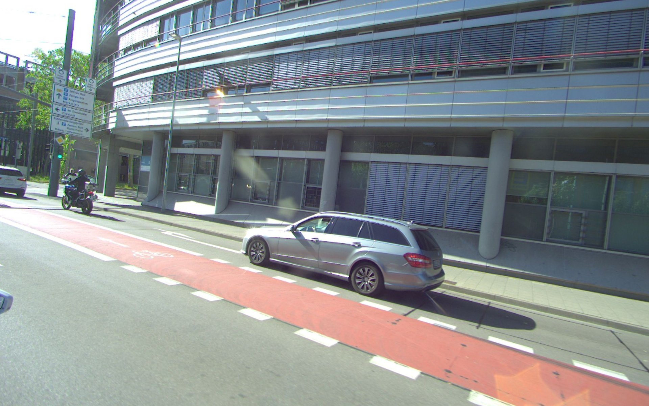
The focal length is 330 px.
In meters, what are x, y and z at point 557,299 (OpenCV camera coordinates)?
(5.50, 1.99, 7.90)

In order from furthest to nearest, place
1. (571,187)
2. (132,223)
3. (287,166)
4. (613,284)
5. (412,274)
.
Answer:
(287,166), (132,223), (571,187), (613,284), (412,274)

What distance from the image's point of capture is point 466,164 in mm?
11384

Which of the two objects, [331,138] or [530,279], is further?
[331,138]

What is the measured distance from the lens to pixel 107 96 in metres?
28.5

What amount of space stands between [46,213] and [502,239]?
640 inches

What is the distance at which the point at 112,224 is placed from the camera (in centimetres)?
1188

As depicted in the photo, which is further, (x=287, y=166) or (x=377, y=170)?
(x=287, y=166)

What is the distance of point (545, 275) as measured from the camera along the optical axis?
9.62 metres

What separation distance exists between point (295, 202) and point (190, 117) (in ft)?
23.5

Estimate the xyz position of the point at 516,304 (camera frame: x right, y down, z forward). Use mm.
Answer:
(4217, 1965, 7395)

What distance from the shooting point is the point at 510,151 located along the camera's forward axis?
10345mm

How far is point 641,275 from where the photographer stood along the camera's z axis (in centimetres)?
898

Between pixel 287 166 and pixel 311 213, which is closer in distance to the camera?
pixel 311 213

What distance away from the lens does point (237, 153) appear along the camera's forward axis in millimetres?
16491

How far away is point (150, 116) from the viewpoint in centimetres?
1878

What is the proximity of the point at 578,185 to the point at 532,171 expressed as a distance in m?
1.37

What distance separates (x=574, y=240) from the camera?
33.9 ft

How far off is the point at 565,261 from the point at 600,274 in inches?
33.0

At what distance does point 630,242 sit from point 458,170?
5.12 meters

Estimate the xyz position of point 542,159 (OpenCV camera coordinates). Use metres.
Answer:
(6.88, -1.61, 10.59)

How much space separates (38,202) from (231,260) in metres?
15.2

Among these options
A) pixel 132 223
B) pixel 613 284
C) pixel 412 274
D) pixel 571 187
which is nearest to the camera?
pixel 412 274
